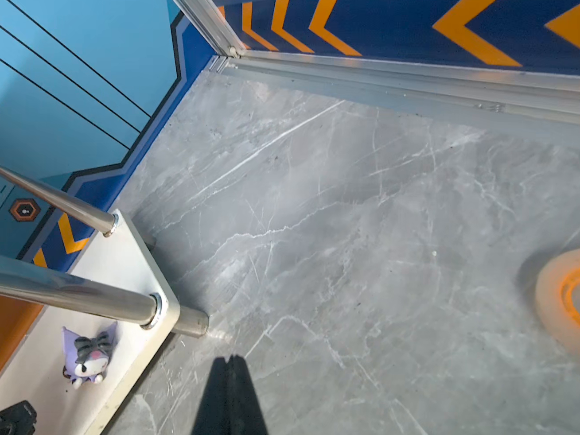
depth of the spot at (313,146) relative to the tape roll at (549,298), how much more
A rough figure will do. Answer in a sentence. The camera's distance to the spot at (313,146) is greater than its distance to the tape roll at (549,298) by 14 cm.
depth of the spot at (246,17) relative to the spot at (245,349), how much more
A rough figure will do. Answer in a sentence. The camera's distance to the spot at (246,17) is greater than its distance to the spot at (245,349) by 21 cm.
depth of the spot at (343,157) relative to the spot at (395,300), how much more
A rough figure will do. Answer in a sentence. The camera's distance to the spot at (343,157) is greater than its distance to the spot at (395,300) by 7 cm.
